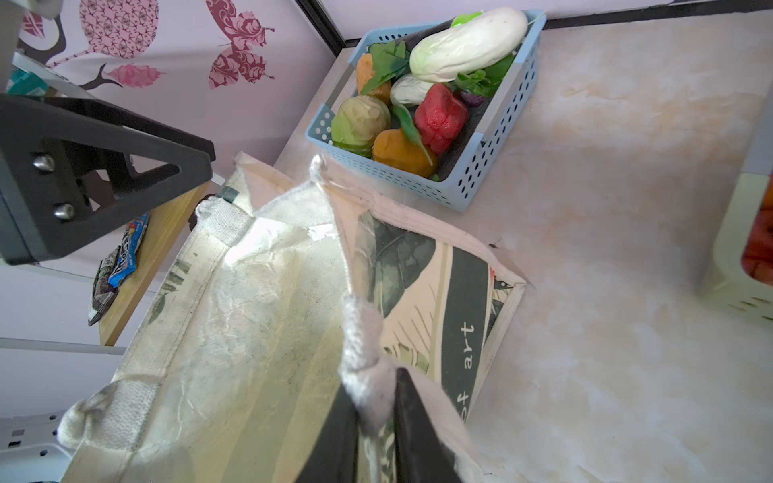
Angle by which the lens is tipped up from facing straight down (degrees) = 37°
